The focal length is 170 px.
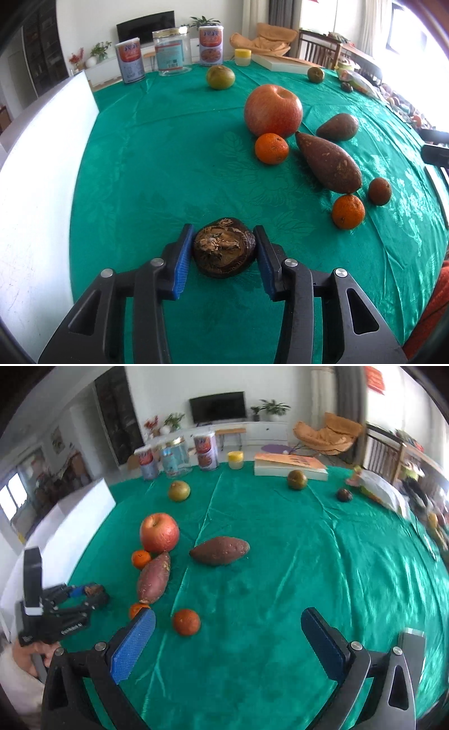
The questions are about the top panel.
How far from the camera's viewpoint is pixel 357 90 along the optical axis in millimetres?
389

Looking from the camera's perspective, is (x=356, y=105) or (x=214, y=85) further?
(x=356, y=105)

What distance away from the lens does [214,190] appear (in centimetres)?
15.2

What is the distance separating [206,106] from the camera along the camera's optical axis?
0.240 m

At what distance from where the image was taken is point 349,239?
0.394 ft

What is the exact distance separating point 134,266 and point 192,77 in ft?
1.250

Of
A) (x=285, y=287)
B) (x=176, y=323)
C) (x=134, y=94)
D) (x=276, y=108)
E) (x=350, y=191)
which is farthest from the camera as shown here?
(x=134, y=94)

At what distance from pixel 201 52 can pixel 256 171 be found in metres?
0.393

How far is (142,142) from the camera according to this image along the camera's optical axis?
192 millimetres

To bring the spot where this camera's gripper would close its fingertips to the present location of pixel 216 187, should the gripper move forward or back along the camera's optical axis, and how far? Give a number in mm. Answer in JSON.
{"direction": "forward", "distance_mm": 23}

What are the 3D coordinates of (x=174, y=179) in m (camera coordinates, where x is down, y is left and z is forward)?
(-0.006, 0.045, 0.159)

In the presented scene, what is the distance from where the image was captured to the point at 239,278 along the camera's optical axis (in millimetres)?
108

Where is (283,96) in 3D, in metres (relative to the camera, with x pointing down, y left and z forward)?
(-0.096, -0.065, 0.161)

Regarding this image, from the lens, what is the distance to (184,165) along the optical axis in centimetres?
17.0

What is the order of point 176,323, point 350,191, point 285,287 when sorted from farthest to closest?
point 350,191, point 176,323, point 285,287

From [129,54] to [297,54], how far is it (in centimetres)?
241.2

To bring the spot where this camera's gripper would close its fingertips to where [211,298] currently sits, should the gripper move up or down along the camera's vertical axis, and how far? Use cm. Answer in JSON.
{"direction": "down", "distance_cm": 4.2}

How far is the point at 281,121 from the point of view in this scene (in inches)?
6.31

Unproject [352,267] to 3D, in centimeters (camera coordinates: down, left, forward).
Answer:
(7.0, -11.2, 10.5)

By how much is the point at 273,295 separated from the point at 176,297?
0.043 metres

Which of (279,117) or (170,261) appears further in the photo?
(279,117)

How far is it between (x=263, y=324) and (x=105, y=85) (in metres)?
2.753

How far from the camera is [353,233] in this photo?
122 millimetres

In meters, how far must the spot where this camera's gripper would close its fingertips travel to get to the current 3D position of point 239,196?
0.034

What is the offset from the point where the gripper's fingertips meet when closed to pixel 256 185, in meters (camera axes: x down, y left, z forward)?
(-0.035, -0.032, 0.025)

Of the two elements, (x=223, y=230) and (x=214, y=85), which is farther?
(x=214, y=85)
